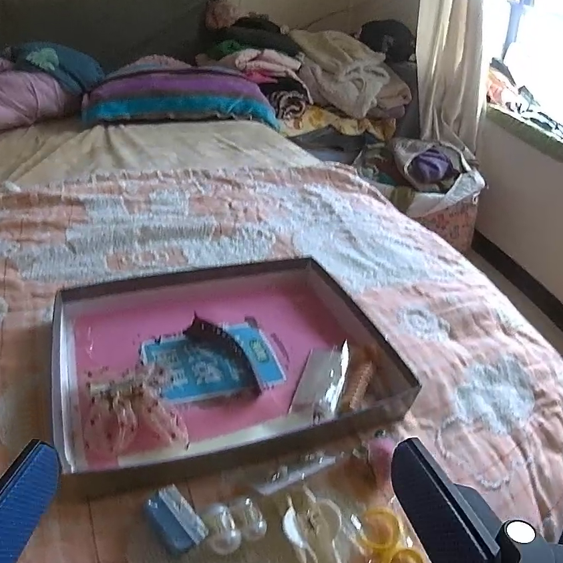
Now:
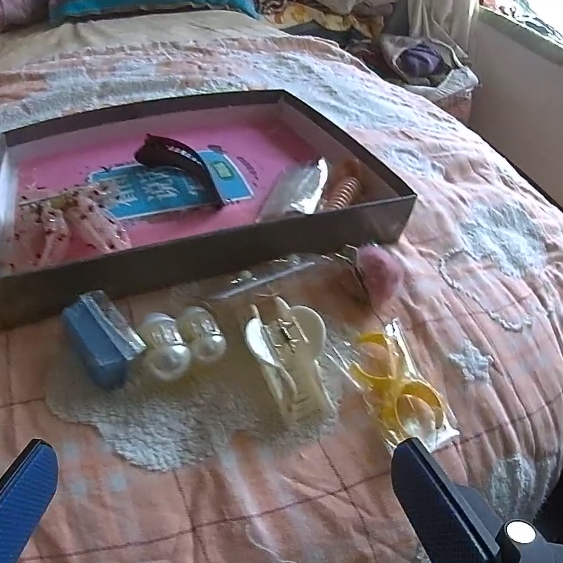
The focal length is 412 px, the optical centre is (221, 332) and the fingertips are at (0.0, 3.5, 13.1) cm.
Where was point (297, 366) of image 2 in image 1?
[319, 545]
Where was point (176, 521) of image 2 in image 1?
out of view
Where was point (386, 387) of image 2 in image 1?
[383, 553]
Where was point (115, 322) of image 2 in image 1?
[185, 512]
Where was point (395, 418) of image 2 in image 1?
out of view
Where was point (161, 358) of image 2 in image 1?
[220, 541]
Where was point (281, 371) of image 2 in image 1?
[308, 550]
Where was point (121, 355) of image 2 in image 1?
[192, 540]
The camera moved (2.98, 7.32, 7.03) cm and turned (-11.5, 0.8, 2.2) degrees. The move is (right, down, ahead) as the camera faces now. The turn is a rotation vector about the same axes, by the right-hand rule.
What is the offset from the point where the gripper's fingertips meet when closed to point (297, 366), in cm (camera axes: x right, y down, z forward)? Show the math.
Same point in image 1: (319, 545)
Lens distortion: too large to triangulate
Depth by eye ≈ 20.1 cm
Right of the camera = (x − centre x) × depth ÷ focal length = (297 − 221) × 20.1 ÷ 412 = 3.7 cm
Down from the camera = (y − centre y) × depth ÷ focal length = (366 − 332) × 20.1 ÷ 412 = 1.7 cm
From the fingertips = (right, down, depth) − fingertips = (3.7, 1.7, 20.1) − (0.0, 3.5, 13.1) = (3.7, -1.8, 7.0) cm
Between the fingers? no
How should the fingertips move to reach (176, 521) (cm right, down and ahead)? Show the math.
Same point in image 1: out of view, so can't triangulate
Depth by eye ≈ 17.5 cm
Right of the camera ≈ -2.1 cm
Down from the camera ≈ 8.7 cm
From the fingertips = (right, down, depth) − fingertips = (-2.1, 8.7, 17.5) − (0.0, 3.5, 13.1) = (-2.1, 5.2, 4.4) cm
Between the fingers? no
